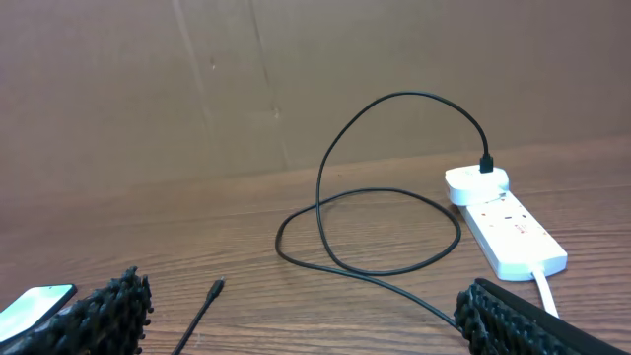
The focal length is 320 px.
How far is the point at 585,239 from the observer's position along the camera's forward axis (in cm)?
34.2

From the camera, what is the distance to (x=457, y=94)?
55.9cm

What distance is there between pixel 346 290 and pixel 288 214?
0.190 meters

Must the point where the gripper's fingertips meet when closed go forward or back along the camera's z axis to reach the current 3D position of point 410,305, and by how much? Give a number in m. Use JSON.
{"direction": "forward", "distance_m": 0.213}

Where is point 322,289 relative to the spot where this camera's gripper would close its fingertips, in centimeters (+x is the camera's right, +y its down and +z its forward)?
(1.1, 8.8, 25.2)

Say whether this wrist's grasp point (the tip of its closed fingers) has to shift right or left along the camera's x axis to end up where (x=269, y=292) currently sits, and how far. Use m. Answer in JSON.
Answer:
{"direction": "left", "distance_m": 0.048}

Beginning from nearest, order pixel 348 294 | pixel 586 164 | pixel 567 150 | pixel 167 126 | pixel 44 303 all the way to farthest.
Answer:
pixel 348 294, pixel 44 303, pixel 586 164, pixel 567 150, pixel 167 126

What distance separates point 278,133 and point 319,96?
0.112 meters

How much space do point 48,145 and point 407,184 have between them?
0.797m

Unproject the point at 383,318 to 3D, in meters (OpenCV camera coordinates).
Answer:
(0.067, 0.134, 0.301)

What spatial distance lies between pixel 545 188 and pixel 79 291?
64.8 centimetres

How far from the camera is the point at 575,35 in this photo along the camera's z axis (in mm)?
495

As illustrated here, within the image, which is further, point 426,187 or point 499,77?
point 499,77

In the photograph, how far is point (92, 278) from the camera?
442 mm

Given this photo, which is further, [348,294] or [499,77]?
[499,77]

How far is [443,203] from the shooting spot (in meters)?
0.450

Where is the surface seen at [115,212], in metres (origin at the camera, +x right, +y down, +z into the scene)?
(-0.388, 0.072, 0.627)

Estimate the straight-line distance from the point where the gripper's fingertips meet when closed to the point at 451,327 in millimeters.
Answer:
242

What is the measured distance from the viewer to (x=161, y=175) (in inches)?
28.32

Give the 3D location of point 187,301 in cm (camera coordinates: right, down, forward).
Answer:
(-14.4, 14.5, 36.8)

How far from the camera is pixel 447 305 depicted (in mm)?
301

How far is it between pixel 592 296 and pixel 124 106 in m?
0.785

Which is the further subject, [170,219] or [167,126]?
[167,126]

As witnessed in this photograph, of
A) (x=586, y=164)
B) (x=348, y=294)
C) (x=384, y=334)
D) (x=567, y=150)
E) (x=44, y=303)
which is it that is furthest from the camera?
(x=567, y=150)

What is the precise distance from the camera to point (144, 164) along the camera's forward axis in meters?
0.714

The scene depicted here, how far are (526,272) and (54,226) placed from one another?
0.780m

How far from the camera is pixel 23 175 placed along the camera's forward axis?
780 millimetres
